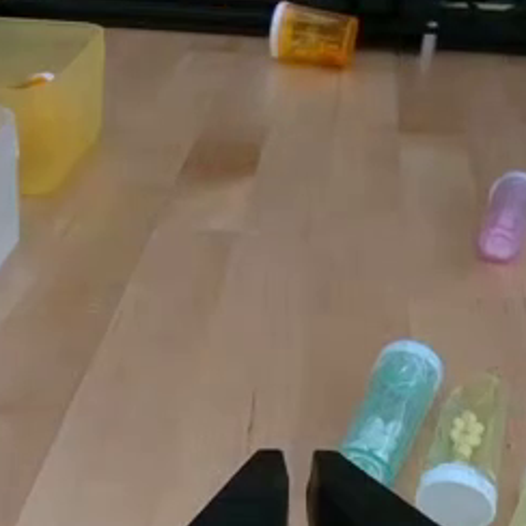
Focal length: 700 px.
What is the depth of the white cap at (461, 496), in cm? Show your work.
True size ~ 2.7 cm
Opposite edges: (417, 496), (496, 496)
Size in pixels = 496 - 417 = 79 px
Distance from the camera = focal length * true size / size in pixels = 700 * 2.7 / 79 = 23.9 cm
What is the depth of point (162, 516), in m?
0.25
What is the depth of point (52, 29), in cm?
49.2
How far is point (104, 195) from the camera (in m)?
0.44
